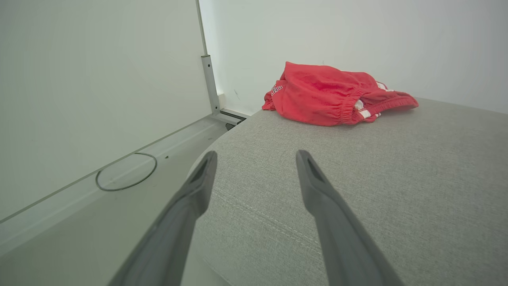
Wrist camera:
Query: Could you tell me how long the garment is in the real world?
A. 0.27 metres
B. 0.12 metres
Result: A
Query: Hey, which is nearer the camera, the grey cushion or the garment?
A. the garment
B. the grey cushion
Result: B
